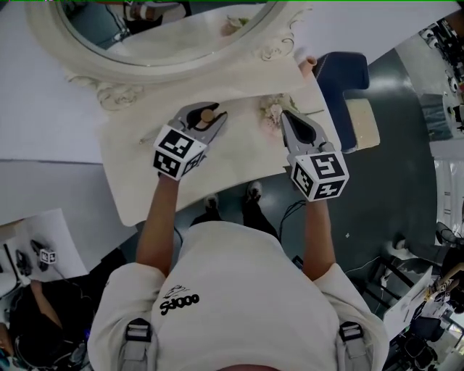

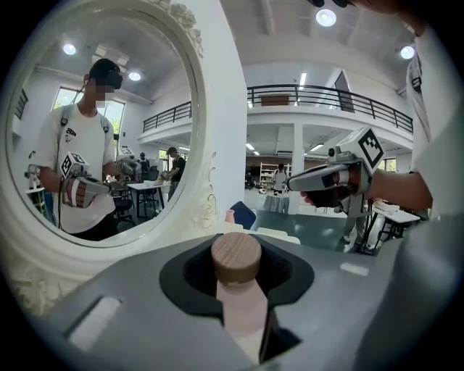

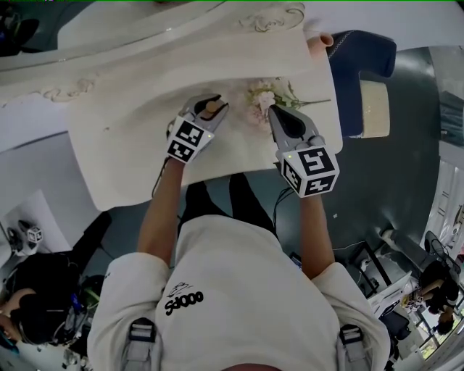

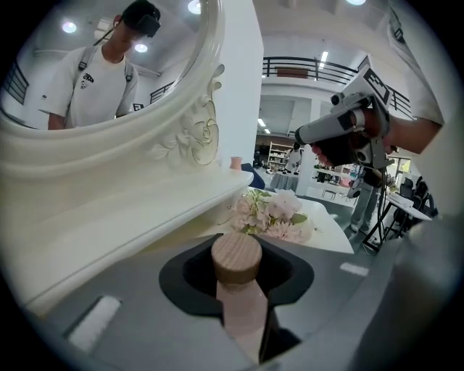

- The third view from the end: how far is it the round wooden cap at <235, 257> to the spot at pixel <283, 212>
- roughly 3.13 m
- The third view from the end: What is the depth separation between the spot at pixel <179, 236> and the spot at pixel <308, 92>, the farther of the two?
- roughly 1.93 m
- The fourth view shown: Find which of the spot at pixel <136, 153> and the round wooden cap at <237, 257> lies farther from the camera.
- the spot at pixel <136, 153>
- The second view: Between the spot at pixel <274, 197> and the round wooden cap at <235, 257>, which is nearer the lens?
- the round wooden cap at <235, 257>
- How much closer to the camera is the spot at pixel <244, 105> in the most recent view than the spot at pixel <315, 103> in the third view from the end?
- 1.73 m
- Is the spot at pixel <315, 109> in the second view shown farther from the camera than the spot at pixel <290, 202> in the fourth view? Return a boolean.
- true
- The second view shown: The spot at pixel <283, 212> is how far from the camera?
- roughly 2.79 m
